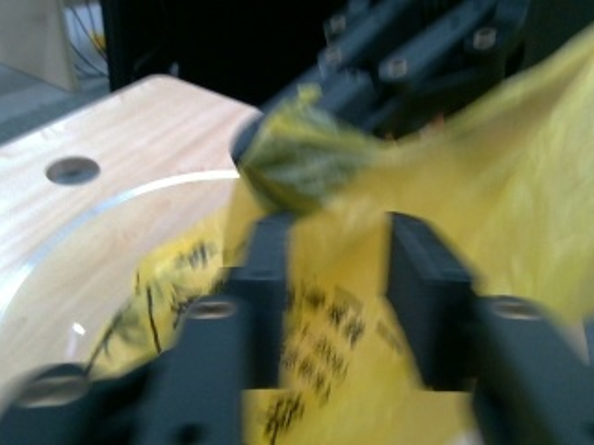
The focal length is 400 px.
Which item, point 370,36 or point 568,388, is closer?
point 568,388

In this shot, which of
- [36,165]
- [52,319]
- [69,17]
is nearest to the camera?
[52,319]

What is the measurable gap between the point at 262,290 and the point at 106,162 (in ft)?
1.366

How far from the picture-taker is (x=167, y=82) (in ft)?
1.942

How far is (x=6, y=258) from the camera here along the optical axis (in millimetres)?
321

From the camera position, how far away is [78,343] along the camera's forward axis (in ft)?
0.916

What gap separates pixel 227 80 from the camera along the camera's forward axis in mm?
1503

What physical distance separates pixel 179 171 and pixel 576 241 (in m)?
0.397

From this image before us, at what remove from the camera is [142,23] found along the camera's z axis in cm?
143.9

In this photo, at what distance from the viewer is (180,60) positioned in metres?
1.548

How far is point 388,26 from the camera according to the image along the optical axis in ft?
0.471

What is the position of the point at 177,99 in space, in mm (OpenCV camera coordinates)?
(-166, -171, 560)

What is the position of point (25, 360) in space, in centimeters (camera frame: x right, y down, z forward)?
(-17.8, 9.1, 26.5)

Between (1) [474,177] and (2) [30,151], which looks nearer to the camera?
(1) [474,177]

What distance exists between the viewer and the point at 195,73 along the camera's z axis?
5.084 feet

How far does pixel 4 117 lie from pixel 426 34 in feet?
6.224

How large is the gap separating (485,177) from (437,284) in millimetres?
59

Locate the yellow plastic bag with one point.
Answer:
(346, 362)
